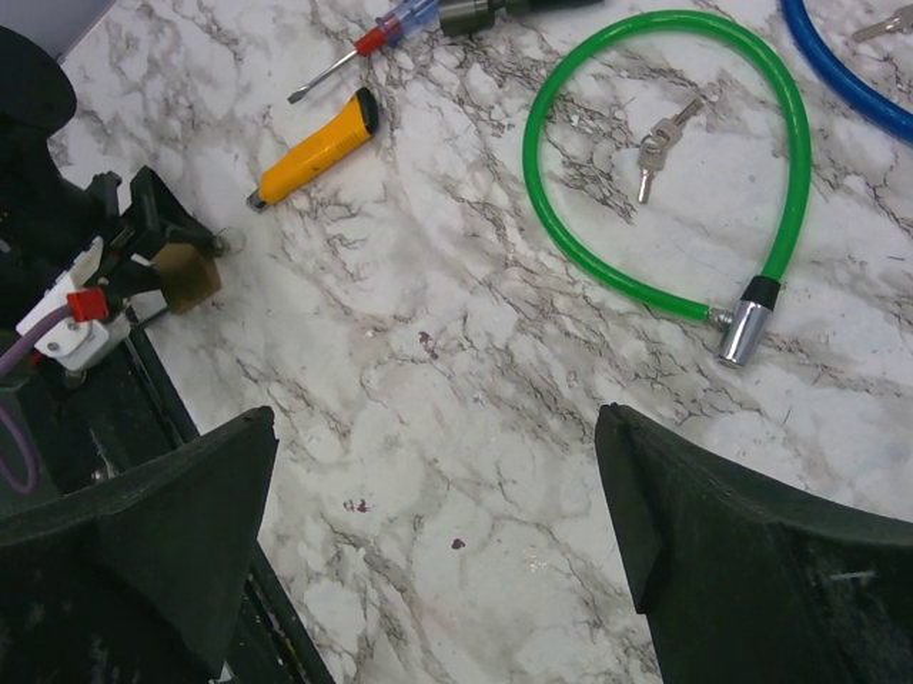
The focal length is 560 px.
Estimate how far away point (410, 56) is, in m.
0.465
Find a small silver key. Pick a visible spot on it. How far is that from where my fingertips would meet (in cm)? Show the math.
Where the fingertips would meet: at (438, 419), depth ≈ 14.9 cm
Small silver key: at (651, 160), depth ≈ 39.2 cm
Ahead = object depth − fingertip depth = 39.2 − 14.9 = 24.3 cm
Right of the fingertips ≈ 14.0 cm
Down from the fingertips ≈ -15.1 cm
Straight-line distance = √(ahead² + right² + down²) = √(24.3² + 14.0² + (-15.1)²) = 31.9 cm
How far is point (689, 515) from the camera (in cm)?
9.5
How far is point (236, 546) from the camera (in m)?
0.123
